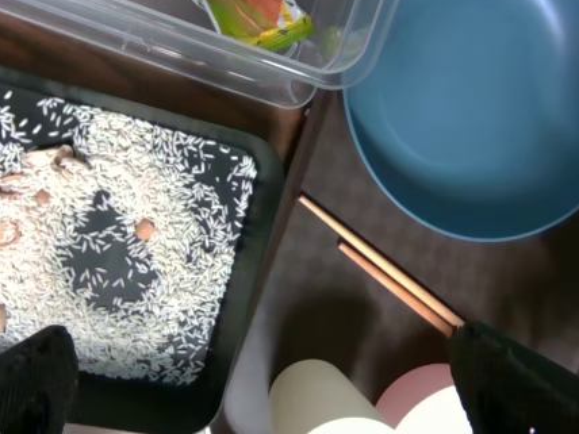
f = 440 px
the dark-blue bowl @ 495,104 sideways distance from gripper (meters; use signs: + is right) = +0.168
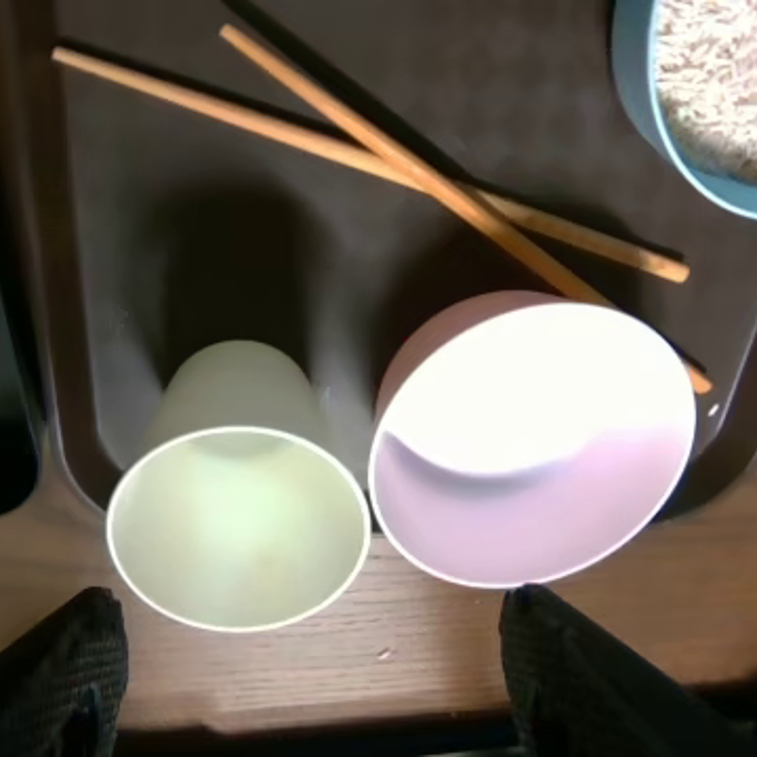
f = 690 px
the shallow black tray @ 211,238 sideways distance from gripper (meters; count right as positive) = -0.034
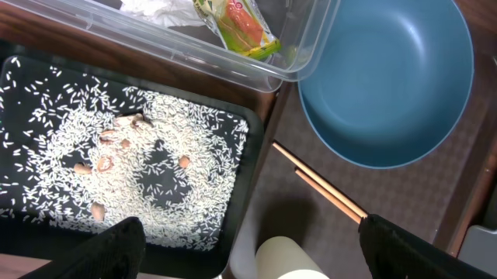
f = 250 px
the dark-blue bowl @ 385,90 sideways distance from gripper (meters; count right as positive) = +0.168
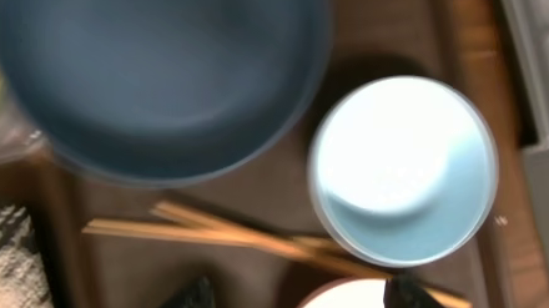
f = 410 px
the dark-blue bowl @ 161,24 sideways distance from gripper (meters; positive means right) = -0.097
